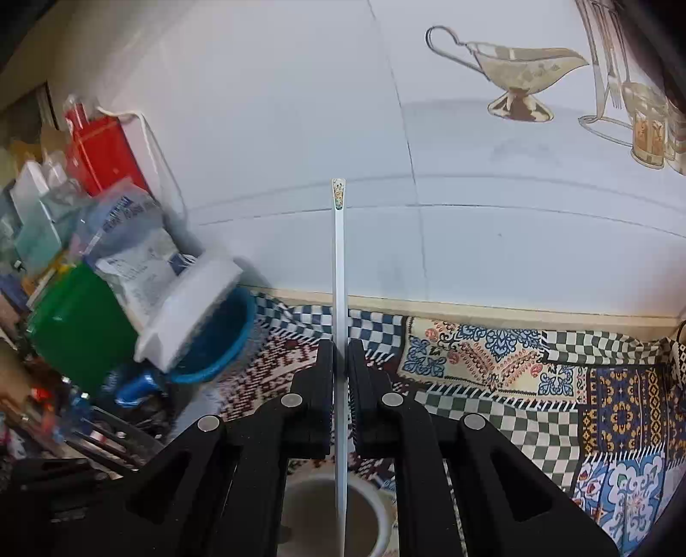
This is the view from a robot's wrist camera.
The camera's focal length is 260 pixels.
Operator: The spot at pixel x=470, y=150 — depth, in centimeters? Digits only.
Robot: 17.3
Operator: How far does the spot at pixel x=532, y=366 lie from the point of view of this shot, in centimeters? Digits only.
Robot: 22.7
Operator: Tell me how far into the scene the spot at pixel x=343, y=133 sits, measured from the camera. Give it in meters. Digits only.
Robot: 0.207
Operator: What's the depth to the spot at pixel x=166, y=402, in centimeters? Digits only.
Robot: 28.1
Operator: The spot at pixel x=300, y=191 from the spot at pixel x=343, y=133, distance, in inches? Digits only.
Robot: 3.3
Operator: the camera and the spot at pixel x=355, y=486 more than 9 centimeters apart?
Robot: yes
